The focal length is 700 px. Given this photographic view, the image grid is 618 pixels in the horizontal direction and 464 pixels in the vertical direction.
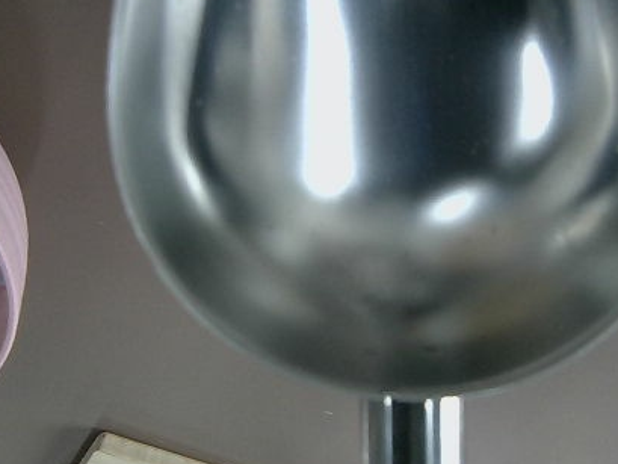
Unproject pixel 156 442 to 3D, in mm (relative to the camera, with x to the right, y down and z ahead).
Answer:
(-109, 150, 510)

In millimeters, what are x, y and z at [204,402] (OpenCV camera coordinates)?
(-71, 117, 485)

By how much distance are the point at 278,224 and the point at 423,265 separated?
25 millimetres

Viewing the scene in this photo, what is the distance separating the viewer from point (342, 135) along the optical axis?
119 millimetres

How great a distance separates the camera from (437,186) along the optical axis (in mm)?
119

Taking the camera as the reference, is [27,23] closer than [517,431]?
Yes

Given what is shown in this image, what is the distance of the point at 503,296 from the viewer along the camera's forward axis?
114mm

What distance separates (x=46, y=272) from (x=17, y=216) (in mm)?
108

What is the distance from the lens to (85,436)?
0.51 metres

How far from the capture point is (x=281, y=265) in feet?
0.38

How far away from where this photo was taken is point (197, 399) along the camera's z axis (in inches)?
19.06

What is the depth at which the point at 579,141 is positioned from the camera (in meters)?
0.12

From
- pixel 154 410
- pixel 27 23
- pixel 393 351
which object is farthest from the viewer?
pixel 154 410

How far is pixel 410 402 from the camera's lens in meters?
0.10

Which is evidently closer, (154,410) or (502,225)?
(502,225)

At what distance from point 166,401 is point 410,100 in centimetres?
40.7

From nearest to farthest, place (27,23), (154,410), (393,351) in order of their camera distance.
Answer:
(393,351)
(27,23)
(154,410)

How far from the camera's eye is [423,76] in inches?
4.74

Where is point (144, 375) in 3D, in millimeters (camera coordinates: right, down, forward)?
(-108, 95, 470)

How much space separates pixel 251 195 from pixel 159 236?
1.7 cm

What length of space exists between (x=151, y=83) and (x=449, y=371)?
0.07m

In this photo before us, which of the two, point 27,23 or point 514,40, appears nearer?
point 514,40

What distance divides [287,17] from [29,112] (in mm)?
273
